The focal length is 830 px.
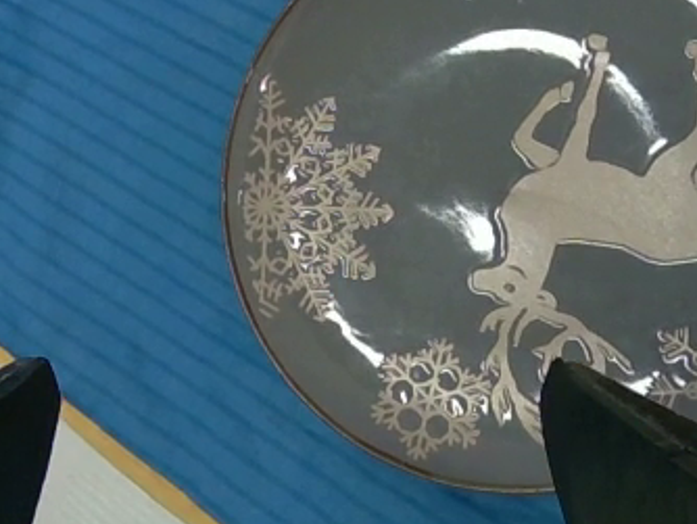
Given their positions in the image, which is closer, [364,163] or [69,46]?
[364,163]

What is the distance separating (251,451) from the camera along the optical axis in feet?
1.092

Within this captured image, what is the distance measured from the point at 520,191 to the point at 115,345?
182 millimetres

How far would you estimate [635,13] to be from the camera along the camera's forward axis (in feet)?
0.928

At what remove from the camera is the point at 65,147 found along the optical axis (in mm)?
364

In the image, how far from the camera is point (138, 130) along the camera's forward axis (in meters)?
0.354

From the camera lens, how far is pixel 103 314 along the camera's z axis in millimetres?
356

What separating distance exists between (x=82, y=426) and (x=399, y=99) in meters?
0.199

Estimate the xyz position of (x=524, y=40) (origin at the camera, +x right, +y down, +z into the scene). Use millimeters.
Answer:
(62, -79, 297)

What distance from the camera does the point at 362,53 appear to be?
312 mm

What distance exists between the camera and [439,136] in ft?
1.011

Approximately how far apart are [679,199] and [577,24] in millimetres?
70

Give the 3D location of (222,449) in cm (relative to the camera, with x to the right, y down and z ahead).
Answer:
(-5.2, 7.7, 33.7)

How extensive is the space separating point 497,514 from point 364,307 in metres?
0.090

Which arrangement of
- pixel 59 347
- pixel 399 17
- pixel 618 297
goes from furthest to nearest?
pixel 59 347, pixel 399 17, pixel 618 297

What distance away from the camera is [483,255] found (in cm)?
30.4

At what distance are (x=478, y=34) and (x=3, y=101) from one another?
0.219 metres

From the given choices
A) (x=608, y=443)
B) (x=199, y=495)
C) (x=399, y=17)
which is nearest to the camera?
(x=608, y=443)

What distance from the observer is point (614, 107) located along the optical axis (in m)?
0.288

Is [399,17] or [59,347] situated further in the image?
[59,347]

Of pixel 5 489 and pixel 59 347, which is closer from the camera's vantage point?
pixel 5 489

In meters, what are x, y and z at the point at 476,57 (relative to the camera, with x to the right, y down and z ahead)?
(0.046, -0.074, 0.303)

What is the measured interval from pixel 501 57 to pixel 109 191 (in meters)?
0.176
